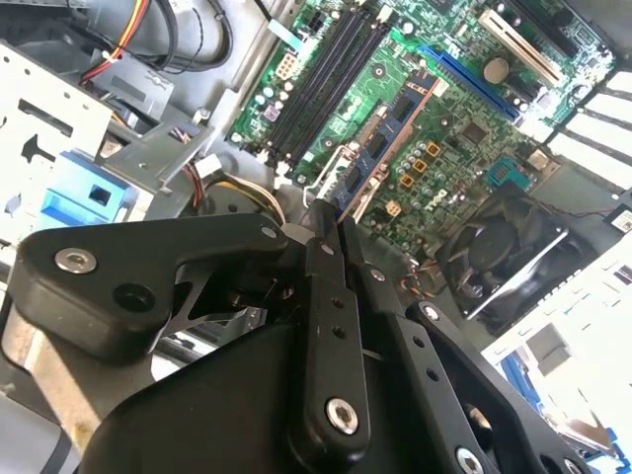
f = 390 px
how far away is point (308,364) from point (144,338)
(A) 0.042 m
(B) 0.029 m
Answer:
(B)
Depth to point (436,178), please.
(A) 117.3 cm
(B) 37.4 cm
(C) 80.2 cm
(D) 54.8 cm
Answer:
(B)
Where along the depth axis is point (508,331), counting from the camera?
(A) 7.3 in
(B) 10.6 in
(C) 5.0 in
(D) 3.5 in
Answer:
(B)
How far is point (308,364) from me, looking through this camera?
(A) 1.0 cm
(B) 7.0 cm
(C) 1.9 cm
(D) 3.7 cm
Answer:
(B)
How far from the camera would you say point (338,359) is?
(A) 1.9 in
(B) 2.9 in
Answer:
(B)
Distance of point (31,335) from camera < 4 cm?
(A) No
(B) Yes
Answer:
(A)
